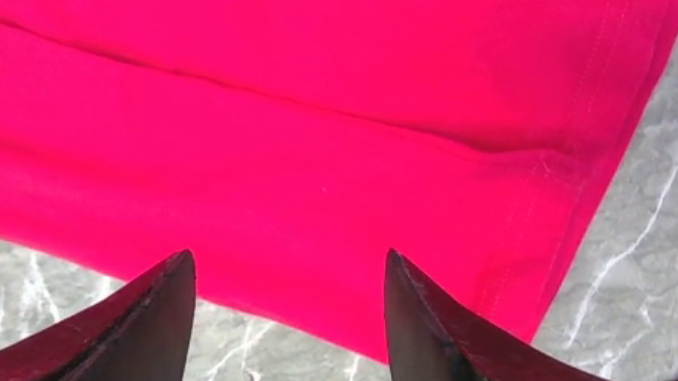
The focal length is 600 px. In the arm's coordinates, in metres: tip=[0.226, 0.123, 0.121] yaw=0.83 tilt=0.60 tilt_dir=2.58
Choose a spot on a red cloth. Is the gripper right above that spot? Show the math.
Red cloth: pixel (287, 56)
Going straight down, the gripper lands at: (329, 166)
Error right in the picture ≈ -0.017 m
Error up in the picture ≈ 0.044 m
Picture right, in the arm's axes = (cos(yaw), sin(yaw)) = (cos(0.83), sin(0.83)) = (0.675, 0.738)
Picture up, in the arm's axes = (-sin(yaw), cos(yaw)) = (-0.738, 0.675)
Move = error right × picture right + error up × picture up = -0.017 × (0.675, 0.738) + 0.044 × (-0.738, 0.675) = (-0.044, 0.017) m
Goal = tip + move = (0.226, 0.123) + (-0.044, 0.017) = (0.182, 0.140) m
Length of the move = √((-0.044)² + 0.017²) = 0.047 m
Lined up (within 0.02 m)? 0.047 ≥ 0.02, so no
